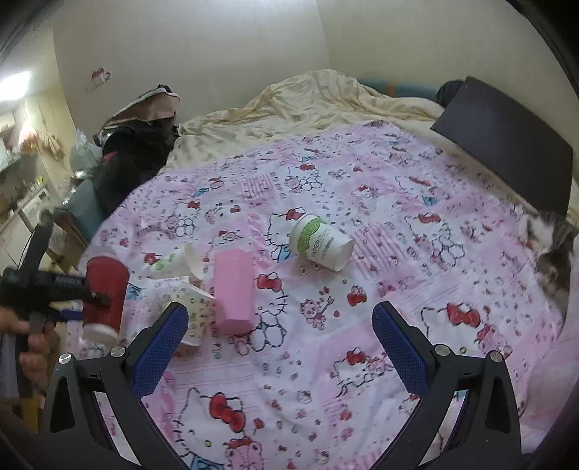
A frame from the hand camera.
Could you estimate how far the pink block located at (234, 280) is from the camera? 12.0 inches.
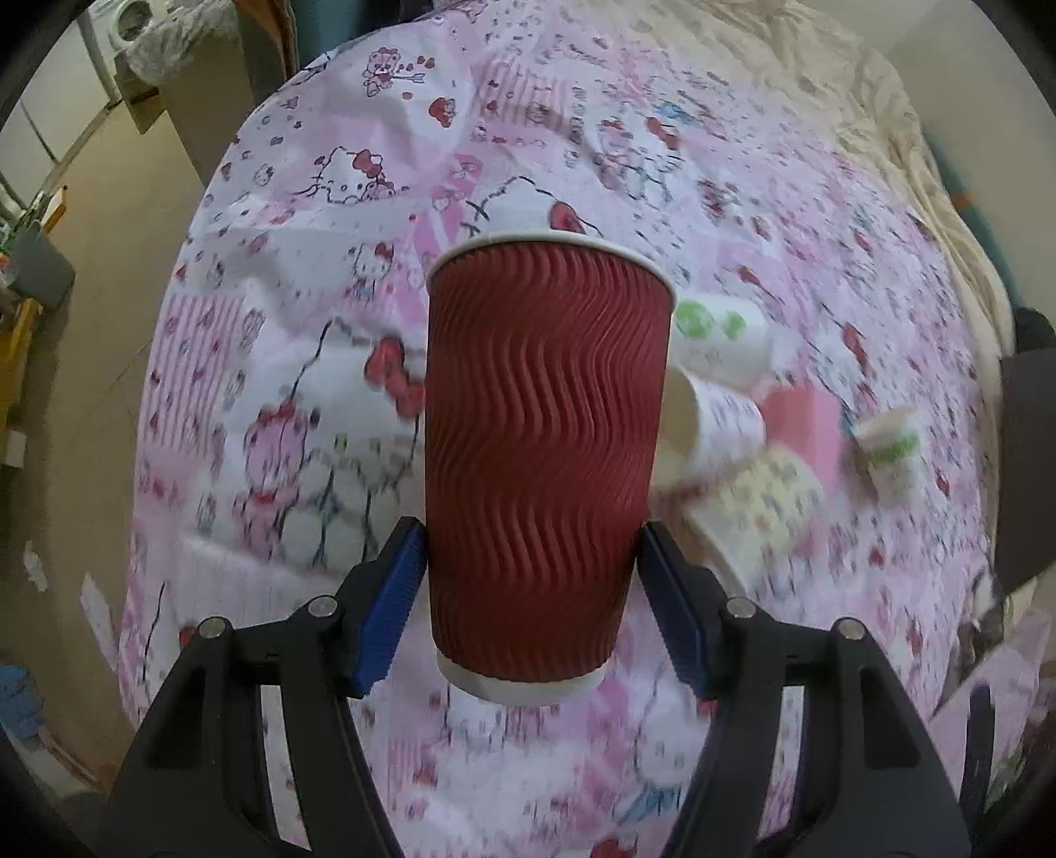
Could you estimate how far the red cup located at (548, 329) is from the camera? 3.7 inches.
